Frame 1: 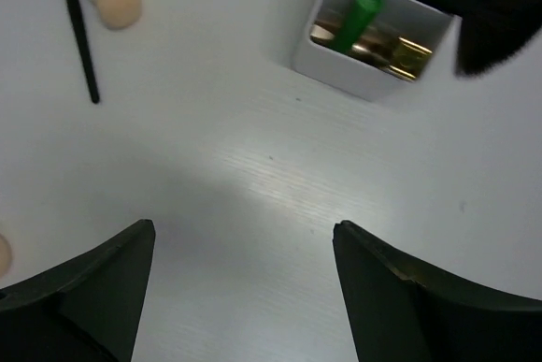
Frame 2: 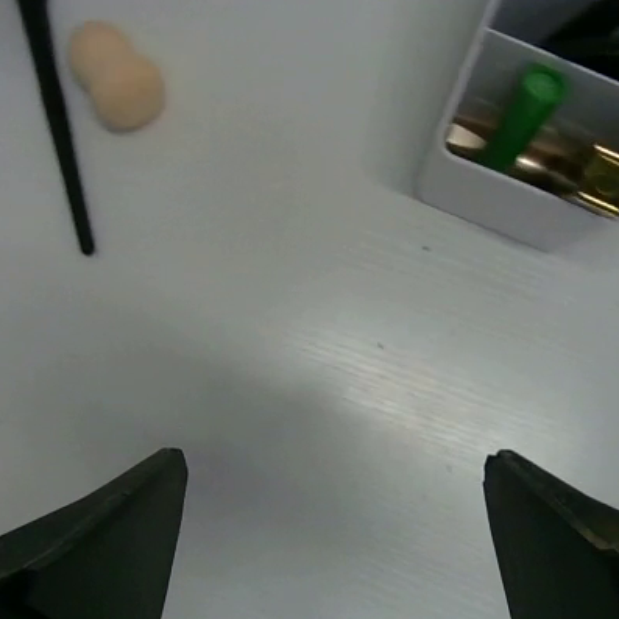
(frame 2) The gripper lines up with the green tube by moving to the right.
